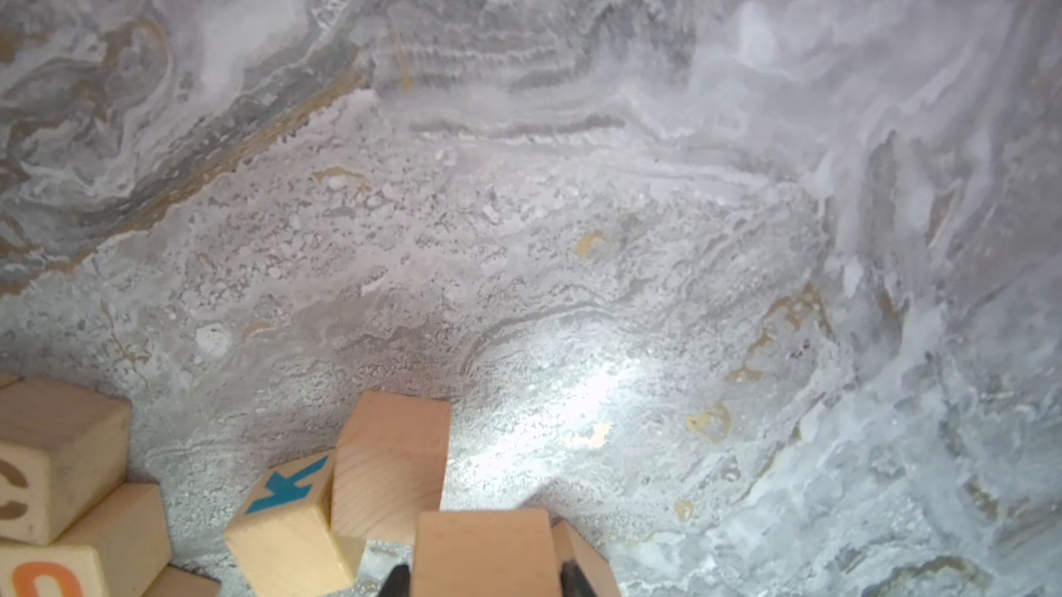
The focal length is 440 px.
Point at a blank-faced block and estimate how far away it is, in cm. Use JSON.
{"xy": [391, 467], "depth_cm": 11.8}
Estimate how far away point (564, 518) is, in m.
0.160
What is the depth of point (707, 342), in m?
0.143
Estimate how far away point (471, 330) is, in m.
0.139
